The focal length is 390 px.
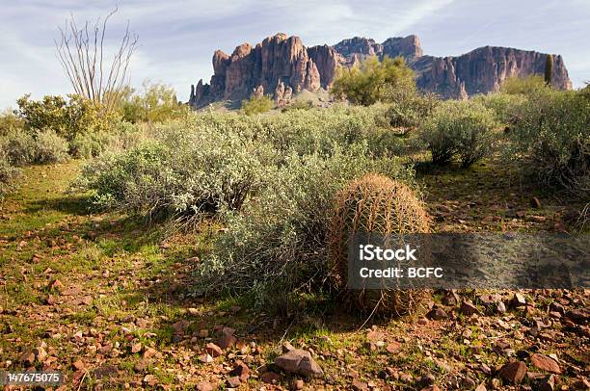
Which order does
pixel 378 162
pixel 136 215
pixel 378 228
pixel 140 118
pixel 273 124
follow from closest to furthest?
pixel 378 228 → pixel 378 162 → pixel 136 215 → pixel 273 124 → pixel 140 118

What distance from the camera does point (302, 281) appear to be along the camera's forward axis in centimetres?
486

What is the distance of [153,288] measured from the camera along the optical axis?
17.0ft

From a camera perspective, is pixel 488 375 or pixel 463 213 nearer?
pixel 488 375

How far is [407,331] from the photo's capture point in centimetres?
391

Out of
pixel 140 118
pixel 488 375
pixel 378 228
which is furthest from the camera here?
pixel 140 118

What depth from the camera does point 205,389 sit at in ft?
10.5

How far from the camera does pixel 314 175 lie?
5.42 meters

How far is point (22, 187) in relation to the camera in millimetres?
10336

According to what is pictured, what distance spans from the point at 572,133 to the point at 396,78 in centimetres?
2847

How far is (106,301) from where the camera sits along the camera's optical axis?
4801mm

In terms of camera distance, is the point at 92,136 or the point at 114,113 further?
the point at 114,113

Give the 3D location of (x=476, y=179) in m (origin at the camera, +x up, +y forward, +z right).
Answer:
(0.36, 8.79, 4.07)

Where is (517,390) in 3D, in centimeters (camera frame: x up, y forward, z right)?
(-152, 306, 173)

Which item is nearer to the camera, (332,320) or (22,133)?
(332,320)

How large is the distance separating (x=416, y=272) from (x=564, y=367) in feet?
4.59

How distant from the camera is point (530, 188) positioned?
7758mm

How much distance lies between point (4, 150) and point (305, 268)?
42.1ft

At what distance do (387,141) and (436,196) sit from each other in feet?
10.4

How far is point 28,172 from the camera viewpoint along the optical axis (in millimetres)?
11992

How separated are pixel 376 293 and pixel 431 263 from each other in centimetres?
84

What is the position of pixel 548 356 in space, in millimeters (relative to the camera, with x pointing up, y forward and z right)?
(-1383, 3363, 2168)

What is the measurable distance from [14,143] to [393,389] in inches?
609
